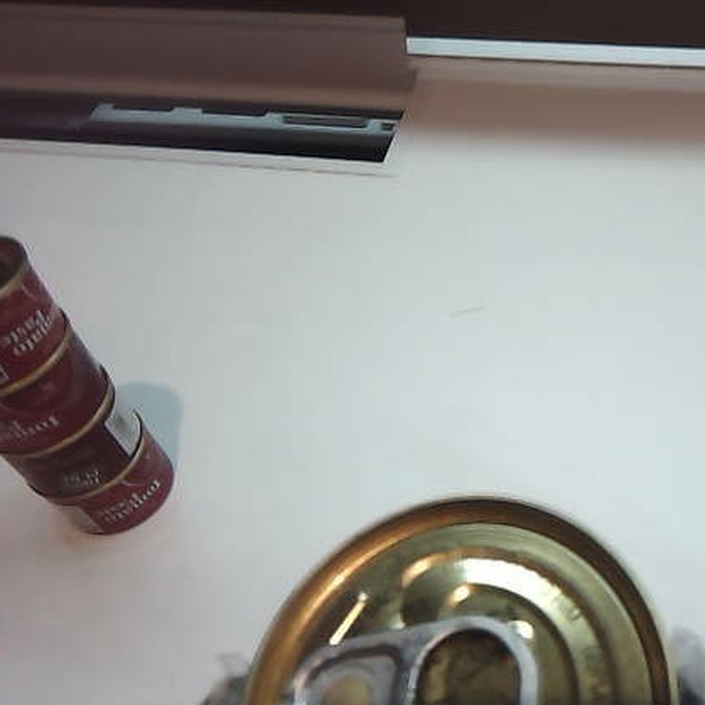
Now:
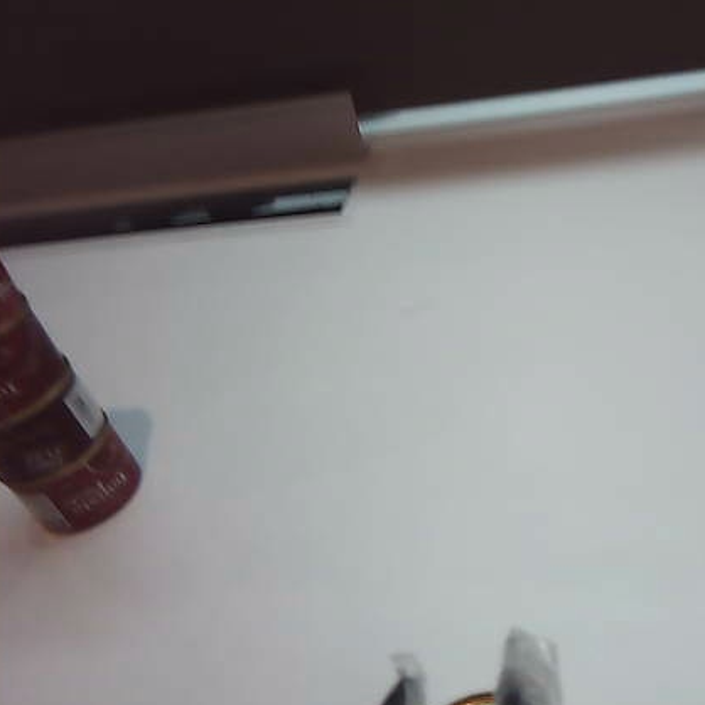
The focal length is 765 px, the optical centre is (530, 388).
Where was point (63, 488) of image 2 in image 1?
[98, 501]
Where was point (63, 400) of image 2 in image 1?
[103, 423]
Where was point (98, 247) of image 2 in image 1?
[113, 155]
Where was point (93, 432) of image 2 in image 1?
[131, 448]
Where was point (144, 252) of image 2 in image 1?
[165, 173]
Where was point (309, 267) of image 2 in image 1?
[348, 231]
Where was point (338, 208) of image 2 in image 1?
[382, 150]
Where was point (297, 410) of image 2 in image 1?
[336, 423]
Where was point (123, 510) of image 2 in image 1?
[157, 512]
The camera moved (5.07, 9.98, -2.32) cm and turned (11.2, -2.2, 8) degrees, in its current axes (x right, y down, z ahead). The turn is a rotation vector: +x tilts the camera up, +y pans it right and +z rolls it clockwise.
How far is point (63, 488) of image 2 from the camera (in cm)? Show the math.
Same point in image 1: (98, 501)
Lens distortion: small
With the camera's turn undone = (98, 501) rotated by (-11.2, 2.2, -8) degrees = (144, 717)
Parallax in y = 717 − 488 = 229 px
Pixels from centre = 717 − 388 = 329 px
Depth = (focal length × move down − pixels from centre × move ahead) / parallax = (765 × 9.98 − 329 × (-2.32)) / 229 = (7634.7 − (-763.28)) / 229 = 8397.98 / 229 = 36.7 cm
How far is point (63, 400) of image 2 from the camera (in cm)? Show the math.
Same point in image 1: (103, 423)
Lens distortion: small
With the camera's turn undone = (103, 423) rotated by (-11.2, 2.2, -8) degrees = (146, 632)
Parallax in y = 632 − 400 = 232 px
Pixels from centre = 632 − 388 = 244 px
Depth = (focal length × move down − pixels from centre × move ahead) / parallax = (765 × 9.98 − 244 × (-2.32)) / 232 = (7634.7 − (-566.08)) / 232 = 8200.78 / 232 = 35.3 cm
